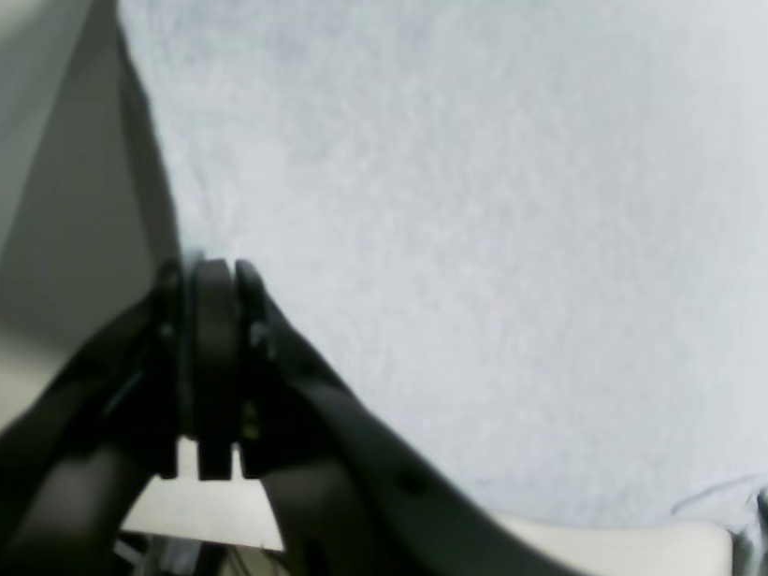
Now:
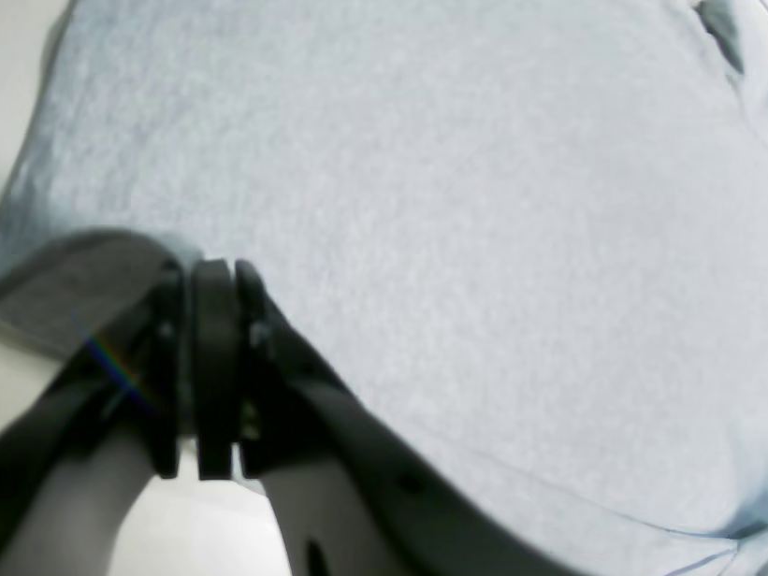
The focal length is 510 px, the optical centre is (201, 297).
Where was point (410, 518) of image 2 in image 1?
on the gripper
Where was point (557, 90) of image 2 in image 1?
out of view
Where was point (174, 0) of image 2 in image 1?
out of view
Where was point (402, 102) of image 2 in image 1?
out of view
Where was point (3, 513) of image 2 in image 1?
on the gripper
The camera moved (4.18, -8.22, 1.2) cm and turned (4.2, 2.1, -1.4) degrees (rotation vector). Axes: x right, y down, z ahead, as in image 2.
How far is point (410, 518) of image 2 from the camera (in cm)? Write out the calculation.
In image 1: it moves with the camera, so can't triangulate
Depth by eye ~ 5.8 cm
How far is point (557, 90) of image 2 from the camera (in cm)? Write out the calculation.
In image 1: out of view, so can't triangulate
Depth by eye ~ 31.1 cm
